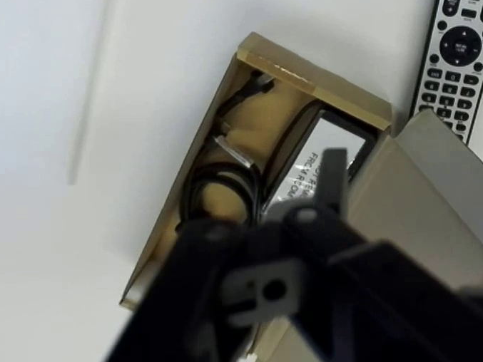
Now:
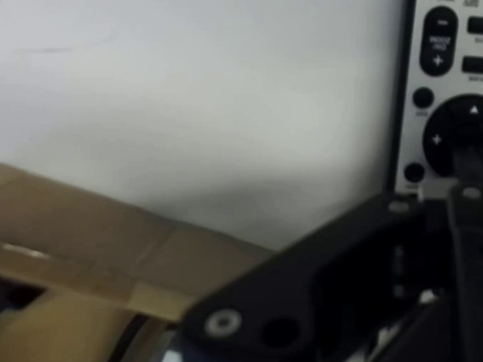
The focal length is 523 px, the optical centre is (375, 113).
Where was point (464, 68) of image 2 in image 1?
[462, 14]
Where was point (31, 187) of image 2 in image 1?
[269, 45]
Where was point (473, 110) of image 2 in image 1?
[463, 33]
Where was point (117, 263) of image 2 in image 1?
[307, 77]
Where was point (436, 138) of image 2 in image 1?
[445, 44]
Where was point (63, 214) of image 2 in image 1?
[283, 57]
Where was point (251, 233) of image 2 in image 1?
[353, 79]
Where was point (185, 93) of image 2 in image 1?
[333, 12]
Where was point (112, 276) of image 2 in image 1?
[307, 81]
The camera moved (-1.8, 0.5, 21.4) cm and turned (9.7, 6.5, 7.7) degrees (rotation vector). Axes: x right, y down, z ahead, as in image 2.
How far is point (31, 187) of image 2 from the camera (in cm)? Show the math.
In image 1: (269, 45)
Lens distortion: small
Without the rotation = (269, 45) rotated by (-9.7, -6.5, -7.7) degrees = (204, 152)
Parallax in x = 204 - 31 = 173 px
Pixels from centre = 204 - 375 = -171 px
Depth = (focal length · move right - pixels from centre · move ahead) / parallax = (523 · (-1.8) - (-171) · 21.4) / 173 = (-941.4 - (-3659.4)) / 173 = 2718 / 173 = 15.7 cm
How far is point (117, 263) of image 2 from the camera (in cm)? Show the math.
In image 1: (307, 77)
Lens distortion: small
Without the rotation = (307, 77) rotated by (-9.7, -6.5, -7.7) degrees = (247, 180)
Parallax in x = 247 - 117 = 130 px
Pixels from centre = 247 - 375 = -128 px
Depth = (focal length · move right - pixels from centre · move ahead) / parallax = (523 · (-1.8) - (-128) · 21.4) / 130 = (-941.4 - (-2739.2)) / 130 = 1797.8 / 130 = 13.8 cm
